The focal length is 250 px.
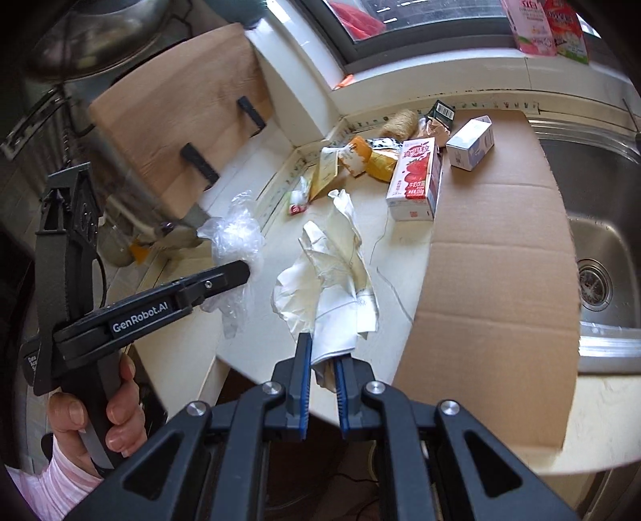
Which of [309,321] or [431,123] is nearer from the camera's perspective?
[309,321]

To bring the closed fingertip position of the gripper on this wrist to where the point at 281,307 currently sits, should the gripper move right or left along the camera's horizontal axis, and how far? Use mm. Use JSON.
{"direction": "left", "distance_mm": 23}

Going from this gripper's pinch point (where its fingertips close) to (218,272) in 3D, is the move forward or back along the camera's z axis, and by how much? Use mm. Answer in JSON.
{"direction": "forward", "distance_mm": 34}

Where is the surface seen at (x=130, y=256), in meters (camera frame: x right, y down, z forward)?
(-0.474, -0.048, 0.472)

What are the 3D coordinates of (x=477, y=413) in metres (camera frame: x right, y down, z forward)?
(0.119, 0.105, 0.137)

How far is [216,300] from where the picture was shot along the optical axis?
16.8 cm

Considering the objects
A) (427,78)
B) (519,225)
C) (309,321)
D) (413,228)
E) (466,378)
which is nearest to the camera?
(309,321)

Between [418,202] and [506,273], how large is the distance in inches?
4.85

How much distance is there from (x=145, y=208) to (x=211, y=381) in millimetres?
369

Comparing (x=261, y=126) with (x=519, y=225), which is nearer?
(x=519, y=225)

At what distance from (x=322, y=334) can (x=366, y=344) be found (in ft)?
0.455

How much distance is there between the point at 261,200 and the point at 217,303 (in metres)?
0.323

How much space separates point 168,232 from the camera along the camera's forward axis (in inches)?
17.34

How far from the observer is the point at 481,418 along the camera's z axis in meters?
0.132

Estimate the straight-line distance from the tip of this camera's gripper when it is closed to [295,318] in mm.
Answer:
20

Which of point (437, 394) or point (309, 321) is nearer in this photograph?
point (309, 321)

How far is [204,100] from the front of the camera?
0.881ft

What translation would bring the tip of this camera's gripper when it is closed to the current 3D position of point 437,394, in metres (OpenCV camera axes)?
(0.092, 0.059, 0.034)

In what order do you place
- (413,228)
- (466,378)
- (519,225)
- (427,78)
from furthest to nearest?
(427,78) > (413,228) > (519,225) > (466,378)

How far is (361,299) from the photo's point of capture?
0.117 metres

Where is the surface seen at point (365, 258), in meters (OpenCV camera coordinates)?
(0.053, -0.020, 0.288)

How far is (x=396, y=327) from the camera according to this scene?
0.733 feet

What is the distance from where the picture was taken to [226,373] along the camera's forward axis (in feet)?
1.181

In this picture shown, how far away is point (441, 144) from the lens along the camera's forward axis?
0.295 metres

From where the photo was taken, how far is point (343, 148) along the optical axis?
36.2 centimetres

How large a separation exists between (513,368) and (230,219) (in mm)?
261

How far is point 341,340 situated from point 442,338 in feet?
0.430
